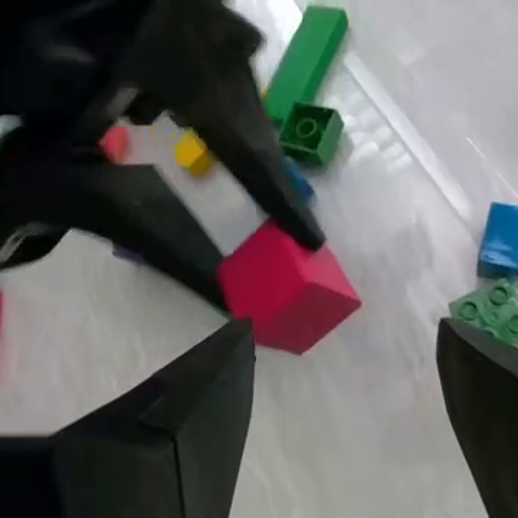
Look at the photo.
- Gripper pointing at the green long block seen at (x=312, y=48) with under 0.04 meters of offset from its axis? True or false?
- false
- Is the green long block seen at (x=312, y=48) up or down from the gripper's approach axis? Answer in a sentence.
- Move the gripper up.
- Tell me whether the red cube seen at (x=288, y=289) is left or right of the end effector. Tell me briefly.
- My answer: left.
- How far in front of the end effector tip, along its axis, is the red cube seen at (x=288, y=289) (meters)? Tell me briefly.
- 0.034 meters from the fingertips.
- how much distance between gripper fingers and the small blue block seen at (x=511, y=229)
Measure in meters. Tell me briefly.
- 0.155 meters in a straight line.
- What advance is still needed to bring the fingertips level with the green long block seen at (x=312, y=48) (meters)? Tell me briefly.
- 0.263 meters in the pointing direction.
